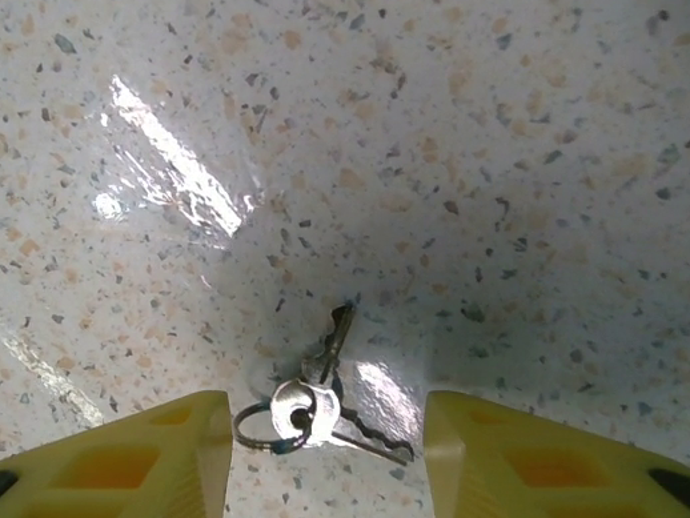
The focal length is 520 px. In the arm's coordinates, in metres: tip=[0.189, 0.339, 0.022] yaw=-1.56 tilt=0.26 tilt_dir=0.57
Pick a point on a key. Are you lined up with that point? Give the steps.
Key: pixel (337, 341)
Spot straight below the gripper: (335, 379)
Offset right in the image ≈ 0.000 m
Offset up in the image ≈ 0.008 m
Image right, in the arm's axes = (cos(yaw), sin(yaw)) = (cos(-1.56), sin(-1.56)) = (0.011, -1.000)
Image up, in the arm's axes = (-sin(yaw), cos(yaw)) = (1.000, 0.011)
Move = offset right × image right + offset up × image up = 0.000 × (0.011, -1.000) + 0.008 × (1.000, 0.011) = (0.008, 0.000) m
Goal = tip + move = (0.189, 0.339) + (0.008, 0.000) = (0.197, 0.339) m
Length of the move = √(0.008² + 0.000²) = 0.008 m
Lined up (within 0.02 m)? 0.008 < 0.02, so yes
